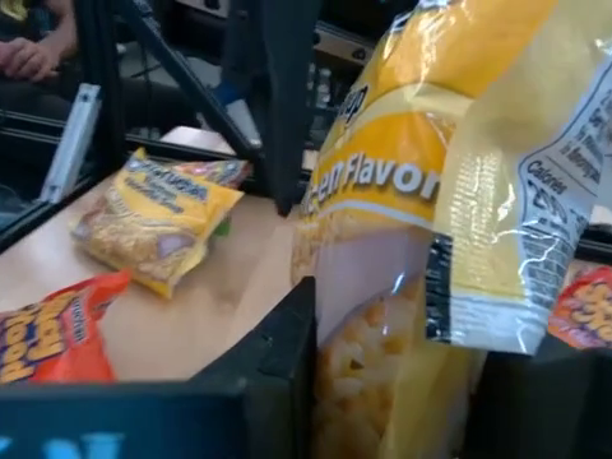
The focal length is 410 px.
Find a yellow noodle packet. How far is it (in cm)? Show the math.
Pixel: (143, 230)
Edges: (108, 188), (205, 247)
Apparent size = √((205 - 108)² + (247 - 188)²) = 114 px
Actual size ≈ 11.2 cm
Distance = focal length × actual size / apparent size = 410 × 11.2 / 114 = 40.3 cm
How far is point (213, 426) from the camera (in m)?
0.035
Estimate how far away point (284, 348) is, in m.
0.067
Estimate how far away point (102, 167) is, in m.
0.534
